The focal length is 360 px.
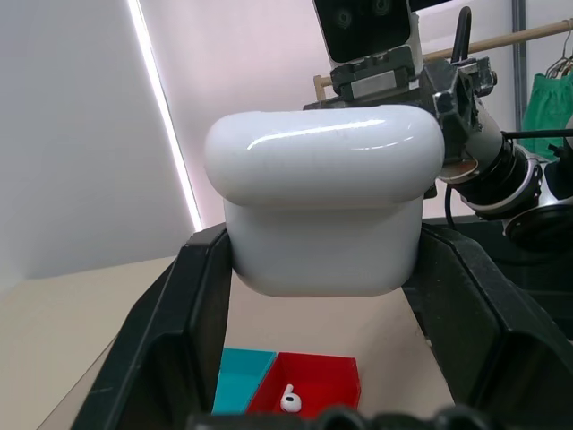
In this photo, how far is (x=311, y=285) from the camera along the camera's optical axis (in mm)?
93

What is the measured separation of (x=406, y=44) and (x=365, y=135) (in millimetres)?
106

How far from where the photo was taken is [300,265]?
91 mm

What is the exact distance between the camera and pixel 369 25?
15.3 centimetres

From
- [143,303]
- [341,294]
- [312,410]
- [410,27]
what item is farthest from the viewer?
[312,410]

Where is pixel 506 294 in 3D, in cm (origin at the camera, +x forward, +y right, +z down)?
(6.3, 4.0, 1.4)

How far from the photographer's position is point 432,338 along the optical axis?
82mm

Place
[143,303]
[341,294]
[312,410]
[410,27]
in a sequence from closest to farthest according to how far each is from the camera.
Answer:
[143,303]
[341,294]
[410,27]
[312,410]

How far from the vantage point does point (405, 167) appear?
0.234ft

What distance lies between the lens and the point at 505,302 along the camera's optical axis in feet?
0.20

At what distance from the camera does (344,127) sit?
2.86 inches

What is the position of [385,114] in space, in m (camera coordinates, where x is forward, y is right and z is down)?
(0.074, 0.021, -0.022)

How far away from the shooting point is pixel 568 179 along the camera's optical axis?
0.898 ft

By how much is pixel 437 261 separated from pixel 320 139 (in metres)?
0.04

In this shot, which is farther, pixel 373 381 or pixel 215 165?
pixel 373 381

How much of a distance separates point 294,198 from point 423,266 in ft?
0.13

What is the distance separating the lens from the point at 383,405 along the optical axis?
26.8cm

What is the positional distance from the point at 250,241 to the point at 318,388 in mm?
259

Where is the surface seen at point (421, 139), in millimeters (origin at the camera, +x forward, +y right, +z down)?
(71, 27, -16)

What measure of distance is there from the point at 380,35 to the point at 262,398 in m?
0.27

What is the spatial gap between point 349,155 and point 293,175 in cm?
1.2

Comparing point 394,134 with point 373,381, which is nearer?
point 394,134
